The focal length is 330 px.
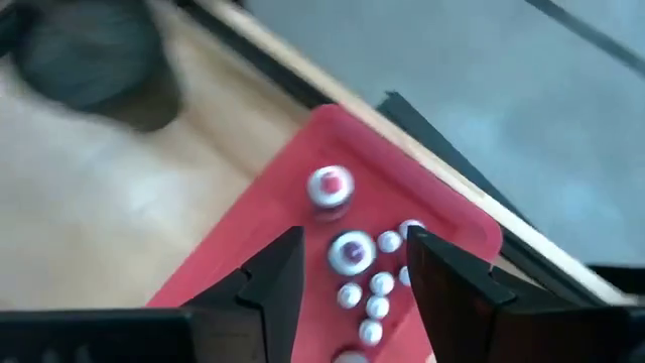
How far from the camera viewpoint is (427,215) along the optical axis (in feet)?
1.048

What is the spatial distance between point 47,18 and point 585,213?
60.53 inches

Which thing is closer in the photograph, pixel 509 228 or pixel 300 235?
pixel 300 235

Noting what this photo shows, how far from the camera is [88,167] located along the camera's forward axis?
0.321 m

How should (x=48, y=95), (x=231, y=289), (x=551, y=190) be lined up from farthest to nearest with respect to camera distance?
(x=551, y=190)
(x=48, y=95)
(x=231, y=289)

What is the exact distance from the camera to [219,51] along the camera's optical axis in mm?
351

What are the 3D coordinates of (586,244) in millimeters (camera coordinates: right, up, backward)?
(940, -222, -1176)

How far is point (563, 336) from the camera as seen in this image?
0.145ft

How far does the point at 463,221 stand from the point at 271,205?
0.179 m

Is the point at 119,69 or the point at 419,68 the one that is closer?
the point at 119,69

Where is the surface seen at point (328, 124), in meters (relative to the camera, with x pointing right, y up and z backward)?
(0.001, 0.054, -0.303)

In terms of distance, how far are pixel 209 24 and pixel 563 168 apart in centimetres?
137.7

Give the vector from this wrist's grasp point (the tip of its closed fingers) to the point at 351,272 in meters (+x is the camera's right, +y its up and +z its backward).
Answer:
(0.005, -0.041, -0.110)

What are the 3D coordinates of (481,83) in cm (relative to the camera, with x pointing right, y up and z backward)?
(62.2, 40.5, -131.6)

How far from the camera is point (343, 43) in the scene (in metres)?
1.351

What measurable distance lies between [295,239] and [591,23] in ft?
6.135

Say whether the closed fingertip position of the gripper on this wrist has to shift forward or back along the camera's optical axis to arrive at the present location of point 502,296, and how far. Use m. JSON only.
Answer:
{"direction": "back", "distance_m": 0.048}

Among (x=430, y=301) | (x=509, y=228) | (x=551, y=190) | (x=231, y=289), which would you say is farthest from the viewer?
(x=551, y=190)

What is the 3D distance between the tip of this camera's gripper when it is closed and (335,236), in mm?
209

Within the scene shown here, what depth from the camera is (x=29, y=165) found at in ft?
1.047

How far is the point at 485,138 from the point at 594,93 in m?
0.520

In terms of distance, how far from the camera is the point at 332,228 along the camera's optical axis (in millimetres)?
317

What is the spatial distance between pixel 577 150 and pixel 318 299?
1397 millimetres

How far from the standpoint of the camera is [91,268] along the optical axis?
301mm

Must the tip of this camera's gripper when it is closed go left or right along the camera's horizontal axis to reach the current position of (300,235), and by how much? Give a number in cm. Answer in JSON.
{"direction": "left", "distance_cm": 1.9}

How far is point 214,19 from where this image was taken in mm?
344
